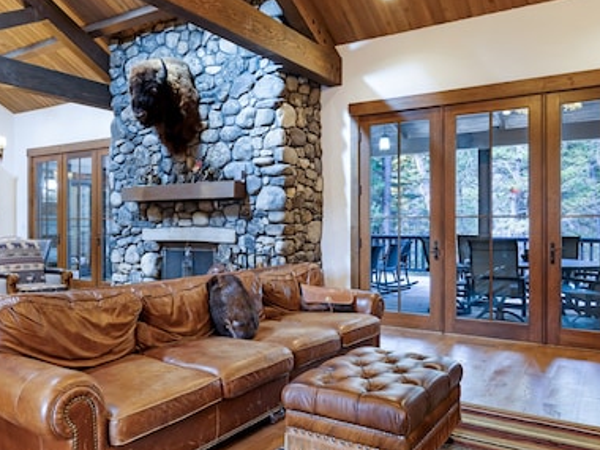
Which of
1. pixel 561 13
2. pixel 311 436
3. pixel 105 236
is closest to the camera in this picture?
pixel 311 436

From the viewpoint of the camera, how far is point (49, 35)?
7.50 metres

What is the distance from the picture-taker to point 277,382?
323cm

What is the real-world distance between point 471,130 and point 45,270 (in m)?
5.12

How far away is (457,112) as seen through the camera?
585cm

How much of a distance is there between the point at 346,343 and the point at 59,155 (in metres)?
7.49

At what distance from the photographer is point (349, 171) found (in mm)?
6313

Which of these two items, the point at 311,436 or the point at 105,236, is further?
the point at 105,236

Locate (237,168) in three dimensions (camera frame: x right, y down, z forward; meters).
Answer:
(-0.72, -0.65, 6.02)

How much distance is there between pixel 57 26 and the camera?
21.9 feet

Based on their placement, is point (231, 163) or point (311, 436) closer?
point (311, 436)

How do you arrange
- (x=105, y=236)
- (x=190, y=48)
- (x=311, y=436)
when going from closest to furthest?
1. (x=311, y=436)
2. (x=190, y=48)
3. (x=105, y=236)

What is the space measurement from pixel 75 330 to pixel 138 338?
50 centimetres

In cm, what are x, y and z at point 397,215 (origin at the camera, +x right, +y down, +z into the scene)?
(106, -11, 619)

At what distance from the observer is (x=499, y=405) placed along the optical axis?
3758 millimetres

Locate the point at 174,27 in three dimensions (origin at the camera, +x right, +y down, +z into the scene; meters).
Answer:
(-1.58, -2.47, 6.52)

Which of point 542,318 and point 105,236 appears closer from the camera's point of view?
point 542,318

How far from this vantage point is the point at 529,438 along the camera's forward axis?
3.20m

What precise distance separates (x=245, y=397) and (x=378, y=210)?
12.3 ft

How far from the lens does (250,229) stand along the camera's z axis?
5.96m

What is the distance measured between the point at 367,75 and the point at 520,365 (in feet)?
11.2

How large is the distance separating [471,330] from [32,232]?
8044 millimetres

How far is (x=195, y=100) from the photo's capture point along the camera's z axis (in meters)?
6.23
